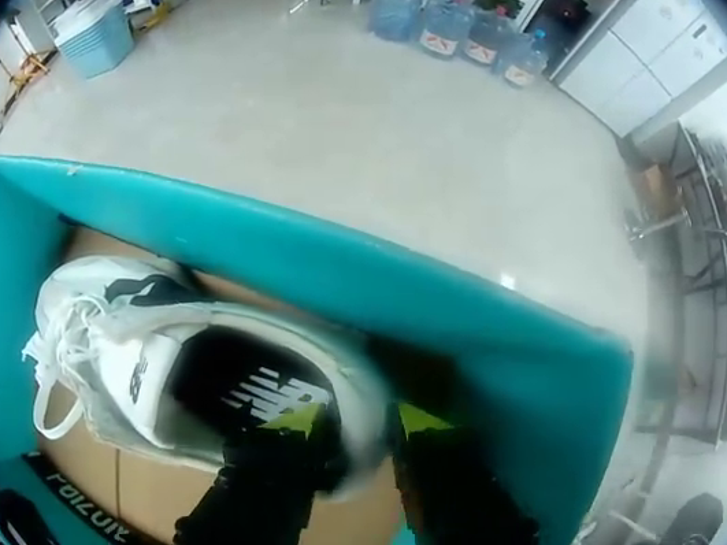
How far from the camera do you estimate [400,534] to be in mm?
165

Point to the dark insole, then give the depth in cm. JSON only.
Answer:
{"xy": [243, 382], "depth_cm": 12.9}

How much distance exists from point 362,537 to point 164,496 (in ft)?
0.573

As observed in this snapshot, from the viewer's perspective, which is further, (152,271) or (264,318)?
(152,271)

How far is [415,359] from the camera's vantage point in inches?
6.88

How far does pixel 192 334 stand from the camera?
0.318 ft

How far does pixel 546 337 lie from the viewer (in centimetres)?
6.6

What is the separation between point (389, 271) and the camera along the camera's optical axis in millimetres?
63

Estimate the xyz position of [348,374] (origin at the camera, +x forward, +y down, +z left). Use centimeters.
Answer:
(11.1, 4.1, 0.6)

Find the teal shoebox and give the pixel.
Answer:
(482, 329)

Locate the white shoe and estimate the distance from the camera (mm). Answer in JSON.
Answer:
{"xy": [117, 363], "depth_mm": 87}

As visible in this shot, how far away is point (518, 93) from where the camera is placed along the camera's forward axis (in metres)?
1.364

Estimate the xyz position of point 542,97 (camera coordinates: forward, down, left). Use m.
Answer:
(1.411, -1.213, -1.200)

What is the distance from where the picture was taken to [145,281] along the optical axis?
0.124m

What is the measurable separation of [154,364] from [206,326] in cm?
2.7

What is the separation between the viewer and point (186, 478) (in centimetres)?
15.5

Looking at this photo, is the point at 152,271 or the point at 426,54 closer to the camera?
the point at 152,271

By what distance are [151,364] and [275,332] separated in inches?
2.11

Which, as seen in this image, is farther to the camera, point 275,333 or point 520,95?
point 520,95
